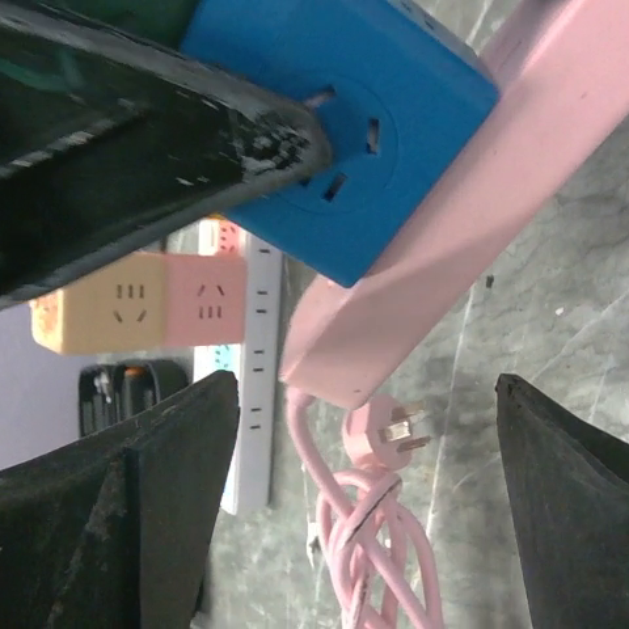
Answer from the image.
Query: If the image were flipped only top to bottom, which side of the blue cube adapter @ (359, 58) would the pink power strip @ (579, 55) be on, left or right?
1. right
2. left
Result: 1
Query: If the pink power strip @ (579, 55) had to be moved to sit on the centre marker, should it go left or right?
1. right
2. left
Result: 2
